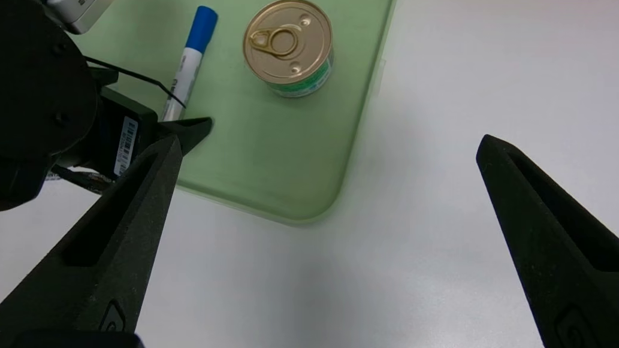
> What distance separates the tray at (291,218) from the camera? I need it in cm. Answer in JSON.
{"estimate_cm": 29.5}
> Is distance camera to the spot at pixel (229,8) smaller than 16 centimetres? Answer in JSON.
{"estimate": false}
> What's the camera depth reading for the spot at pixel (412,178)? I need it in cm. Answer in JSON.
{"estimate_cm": 28.5}
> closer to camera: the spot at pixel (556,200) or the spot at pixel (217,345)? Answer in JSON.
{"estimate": "spot at pixel (556,200)"}
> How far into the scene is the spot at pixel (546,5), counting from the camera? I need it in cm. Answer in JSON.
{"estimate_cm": 28.7}
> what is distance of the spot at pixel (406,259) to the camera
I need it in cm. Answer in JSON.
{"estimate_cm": 27.8}
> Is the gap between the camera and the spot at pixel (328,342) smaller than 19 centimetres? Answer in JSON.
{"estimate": false}
